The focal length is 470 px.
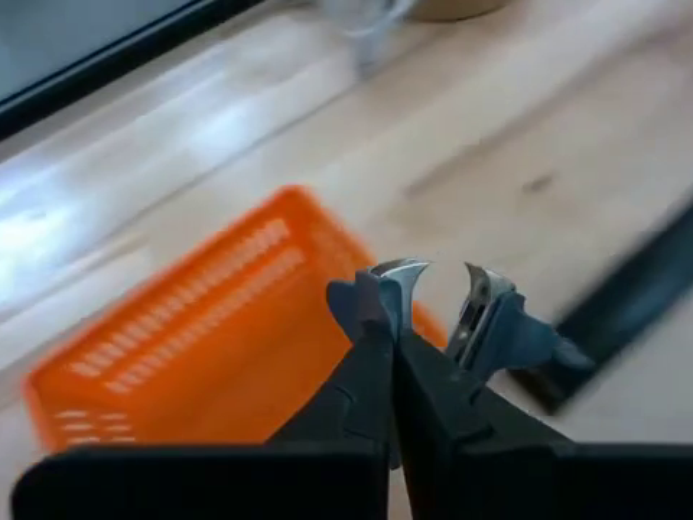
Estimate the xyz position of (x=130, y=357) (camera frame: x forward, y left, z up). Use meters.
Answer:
(0.244, 0.113, -0.051)

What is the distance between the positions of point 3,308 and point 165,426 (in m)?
0.164

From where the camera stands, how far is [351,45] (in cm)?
39.5

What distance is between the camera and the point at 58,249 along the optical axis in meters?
0.340

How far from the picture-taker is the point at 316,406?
6.8cm

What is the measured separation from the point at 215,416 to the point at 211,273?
8.2cm

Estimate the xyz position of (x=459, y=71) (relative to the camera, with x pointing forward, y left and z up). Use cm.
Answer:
(37.2, -9.0, 15.0)

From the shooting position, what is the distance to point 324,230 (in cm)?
24.4

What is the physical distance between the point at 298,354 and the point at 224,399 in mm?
48

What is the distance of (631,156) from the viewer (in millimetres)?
319

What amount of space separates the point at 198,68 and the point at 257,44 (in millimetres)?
56

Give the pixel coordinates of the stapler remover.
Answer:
(481, 312)

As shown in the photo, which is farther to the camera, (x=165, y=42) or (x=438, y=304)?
(x=165, y=42)

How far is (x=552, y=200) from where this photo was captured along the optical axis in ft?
1.023

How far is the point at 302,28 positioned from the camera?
0.413 metres

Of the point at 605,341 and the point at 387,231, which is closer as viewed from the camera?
the point at 605,341

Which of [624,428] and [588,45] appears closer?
[624,428]

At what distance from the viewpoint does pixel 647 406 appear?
25.0 centimetres
